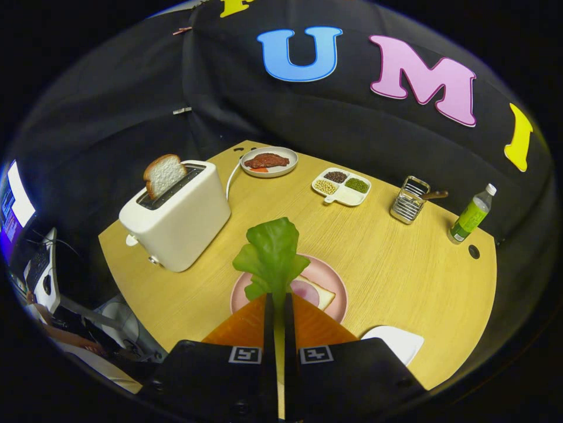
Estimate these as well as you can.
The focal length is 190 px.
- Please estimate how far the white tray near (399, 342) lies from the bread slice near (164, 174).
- About 53 cm
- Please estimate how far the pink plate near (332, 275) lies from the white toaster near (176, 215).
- About 30 cm
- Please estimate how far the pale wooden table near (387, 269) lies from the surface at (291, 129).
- About 66 cm
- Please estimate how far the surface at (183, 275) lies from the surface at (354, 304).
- About 35 cm
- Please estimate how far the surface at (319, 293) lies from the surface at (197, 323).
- About 23 cm
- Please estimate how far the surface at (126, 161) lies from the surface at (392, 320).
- About 117 cm
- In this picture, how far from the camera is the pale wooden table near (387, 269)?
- About 34 cm
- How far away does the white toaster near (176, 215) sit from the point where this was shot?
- About 29 cm
